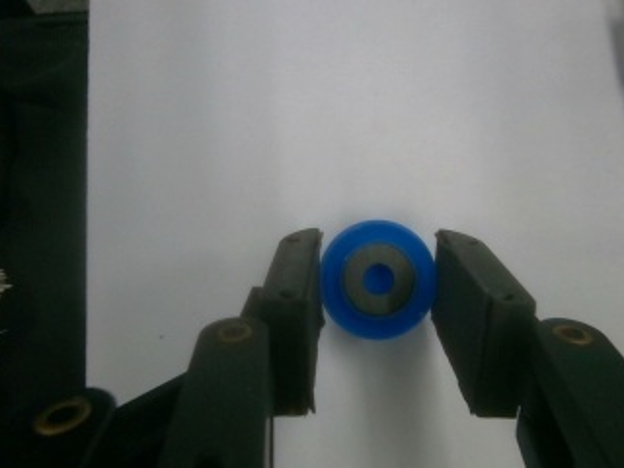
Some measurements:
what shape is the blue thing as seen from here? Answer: round, like a ring
Say the depth of the small round blue wheel near <375, 279>. I need it in millimeters. Digits only. Answer: 93
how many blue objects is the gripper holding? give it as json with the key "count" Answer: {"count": 1}
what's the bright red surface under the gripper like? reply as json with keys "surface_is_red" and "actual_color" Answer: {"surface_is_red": false, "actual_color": "white"}
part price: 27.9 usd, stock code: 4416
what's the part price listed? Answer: 27.9 usd
What depth would a depth sensor at the camera report for pixel <330, 281>, in millimeters? Digits only. Answer: 94
Please give distance of pixel <110, 82> from the small round blue wheel near <375, 279>. I need it in millimeters. Digits only. Answer: 107
